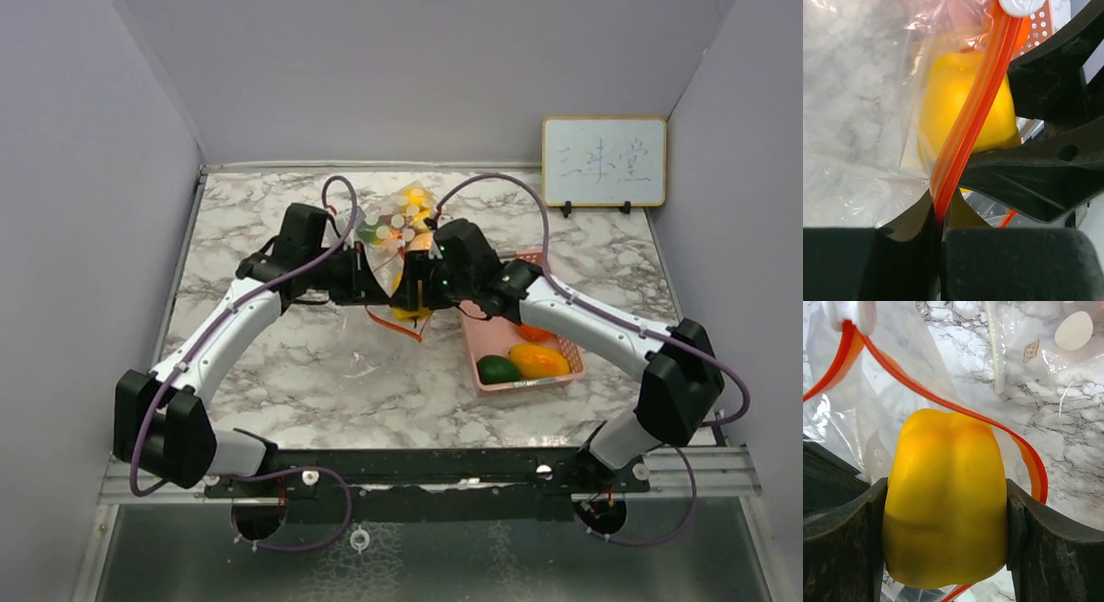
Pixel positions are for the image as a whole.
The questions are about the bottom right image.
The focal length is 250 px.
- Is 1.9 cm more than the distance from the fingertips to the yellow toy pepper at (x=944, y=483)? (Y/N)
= N
